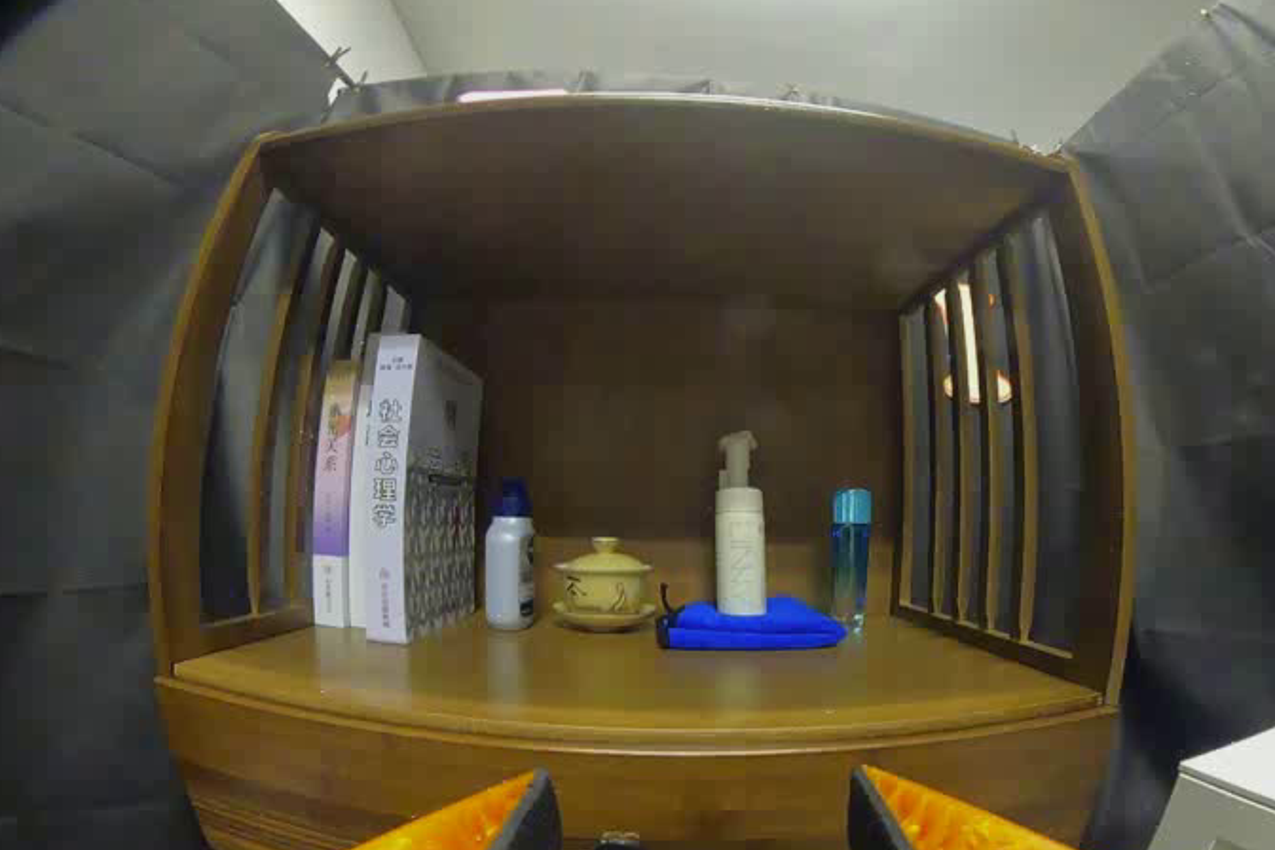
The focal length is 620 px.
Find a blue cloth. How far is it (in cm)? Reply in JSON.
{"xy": [706, 630], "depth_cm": 44.4}
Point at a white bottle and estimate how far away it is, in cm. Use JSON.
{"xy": [739, 498], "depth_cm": 53.1}
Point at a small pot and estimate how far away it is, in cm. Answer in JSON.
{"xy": [604, 579], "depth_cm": 48.1}
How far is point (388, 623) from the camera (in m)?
0.39
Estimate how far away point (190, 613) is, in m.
0.27
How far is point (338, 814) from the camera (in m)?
0.25
